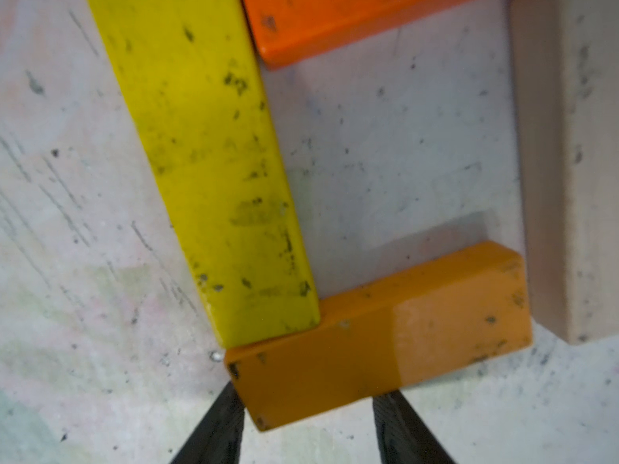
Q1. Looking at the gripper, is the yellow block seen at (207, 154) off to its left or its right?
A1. left

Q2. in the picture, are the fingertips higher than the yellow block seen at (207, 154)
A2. no

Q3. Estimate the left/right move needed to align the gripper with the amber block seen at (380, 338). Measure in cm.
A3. right: 2.1

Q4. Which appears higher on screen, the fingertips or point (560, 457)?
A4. the fingertips

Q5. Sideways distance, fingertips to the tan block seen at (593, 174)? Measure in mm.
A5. right: 70

